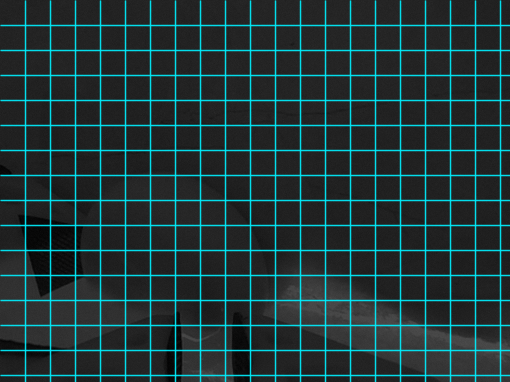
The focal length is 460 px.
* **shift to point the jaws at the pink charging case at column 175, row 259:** 0.7 cm left; 1.0 cm up
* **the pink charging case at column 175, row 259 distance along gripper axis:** 1.4 cm
